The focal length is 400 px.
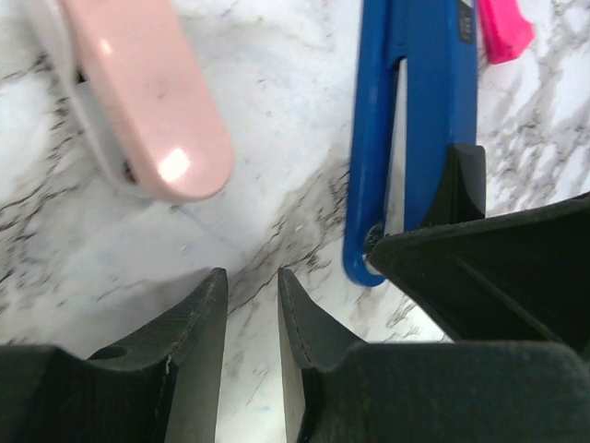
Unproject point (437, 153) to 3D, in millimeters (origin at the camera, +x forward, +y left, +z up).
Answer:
(163, -57, 27)

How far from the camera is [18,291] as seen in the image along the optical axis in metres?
0.109

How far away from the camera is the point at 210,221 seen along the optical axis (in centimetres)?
14.5

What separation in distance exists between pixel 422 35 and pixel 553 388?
0.531 ft

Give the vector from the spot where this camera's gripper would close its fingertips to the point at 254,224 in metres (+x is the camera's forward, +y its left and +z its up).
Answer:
(0.010, 0.000, 0.019)

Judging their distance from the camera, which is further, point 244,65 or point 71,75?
point 244,65

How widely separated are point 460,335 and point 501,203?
0.182 metres

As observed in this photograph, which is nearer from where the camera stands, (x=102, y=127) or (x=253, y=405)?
(x=102, y=127)

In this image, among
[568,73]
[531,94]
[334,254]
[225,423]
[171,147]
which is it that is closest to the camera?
[171,147]

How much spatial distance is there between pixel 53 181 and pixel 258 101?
0.076m

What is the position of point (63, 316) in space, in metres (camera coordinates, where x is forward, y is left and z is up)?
(0.118, 0.071, -0.029)

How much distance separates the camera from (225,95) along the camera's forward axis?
0.141 m

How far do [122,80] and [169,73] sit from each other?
1.1cm

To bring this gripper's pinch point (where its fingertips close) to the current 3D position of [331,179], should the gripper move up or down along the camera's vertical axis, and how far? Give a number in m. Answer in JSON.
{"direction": "up", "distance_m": 0.039}

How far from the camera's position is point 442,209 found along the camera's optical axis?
0.162 metres

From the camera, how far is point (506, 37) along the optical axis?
237 mm

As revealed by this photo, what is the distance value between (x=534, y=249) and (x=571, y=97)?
0.289 meters

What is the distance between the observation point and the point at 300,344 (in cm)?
7.9

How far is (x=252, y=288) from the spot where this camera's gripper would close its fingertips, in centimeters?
1.6

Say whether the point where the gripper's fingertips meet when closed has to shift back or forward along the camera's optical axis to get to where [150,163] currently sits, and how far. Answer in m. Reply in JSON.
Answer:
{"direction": "back", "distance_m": 0.059}

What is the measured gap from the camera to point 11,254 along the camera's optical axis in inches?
4.19

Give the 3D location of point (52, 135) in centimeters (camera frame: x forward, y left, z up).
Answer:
(10.8, 6.9, 2.4)

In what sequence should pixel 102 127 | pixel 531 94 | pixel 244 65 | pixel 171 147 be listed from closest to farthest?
pixel 171 147, pixel 102 127, pixel 244 65, pixel 531 94

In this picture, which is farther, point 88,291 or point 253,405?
point 253,405

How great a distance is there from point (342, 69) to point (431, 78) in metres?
0.037

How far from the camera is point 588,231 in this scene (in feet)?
0.377

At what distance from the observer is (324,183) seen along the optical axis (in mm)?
179
